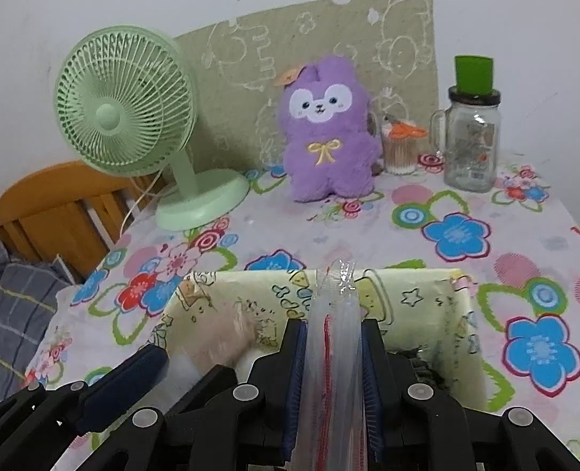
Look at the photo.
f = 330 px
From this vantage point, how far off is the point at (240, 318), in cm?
Around 24.2 cm.

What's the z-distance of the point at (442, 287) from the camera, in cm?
The camera is 18.4 cm from the point at (442, 287).

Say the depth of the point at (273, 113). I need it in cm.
54.7 cm.

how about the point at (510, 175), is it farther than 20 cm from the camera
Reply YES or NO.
YES

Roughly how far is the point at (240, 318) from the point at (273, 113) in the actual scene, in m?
About 0.410 m, straight-line.

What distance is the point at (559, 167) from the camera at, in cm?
46.6 cm or so.

